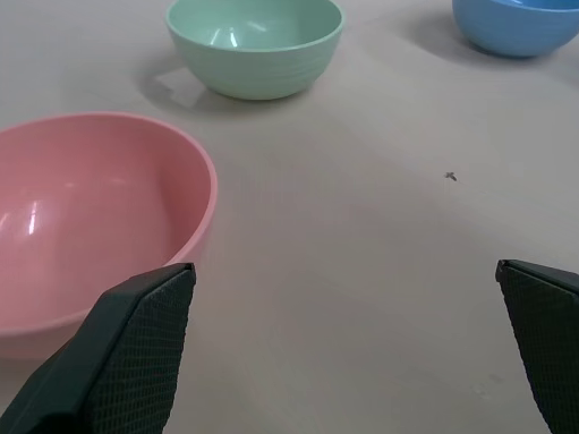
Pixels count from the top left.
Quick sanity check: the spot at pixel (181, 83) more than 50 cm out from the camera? no
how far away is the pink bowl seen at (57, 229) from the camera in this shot 24.0 cm
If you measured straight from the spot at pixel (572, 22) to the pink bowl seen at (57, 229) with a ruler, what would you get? 41.6 cm
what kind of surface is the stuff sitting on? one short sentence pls It's all on a plain, light grey-beige surface.
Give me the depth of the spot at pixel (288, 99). 33.9 cm
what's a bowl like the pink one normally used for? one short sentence It's normally used for holding or serving food.
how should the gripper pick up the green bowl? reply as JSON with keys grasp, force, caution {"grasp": "pinch the rim with one finger inside and one outside", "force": "light", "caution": "keep it level and don't squash the wall"}
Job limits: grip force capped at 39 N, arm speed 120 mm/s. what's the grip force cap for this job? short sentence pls The grip force is capped at 39 N.
